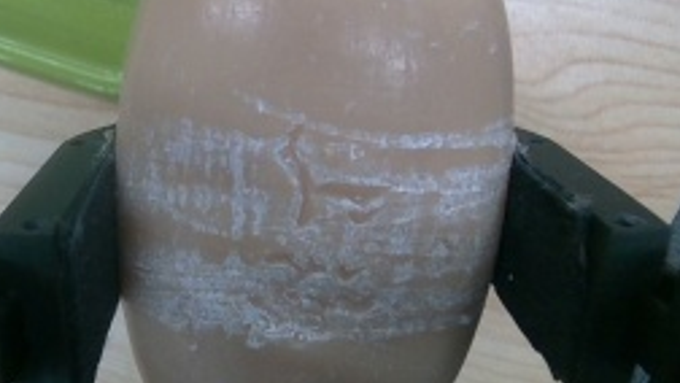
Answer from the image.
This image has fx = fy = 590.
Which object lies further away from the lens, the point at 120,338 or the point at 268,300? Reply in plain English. I think the point at 120,338.
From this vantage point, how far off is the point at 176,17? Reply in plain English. Somewhere near 7.2 centimetres.
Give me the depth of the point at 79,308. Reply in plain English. The depth is 6.9 centimetres.
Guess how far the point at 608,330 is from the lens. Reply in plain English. Estimated at 7.7 centimetres.
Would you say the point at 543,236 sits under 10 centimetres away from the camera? yes
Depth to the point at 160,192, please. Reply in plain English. Roughly 7.6 centimetres from the viewpoint.
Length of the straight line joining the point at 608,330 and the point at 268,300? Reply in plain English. Around 4.2 centimetres.
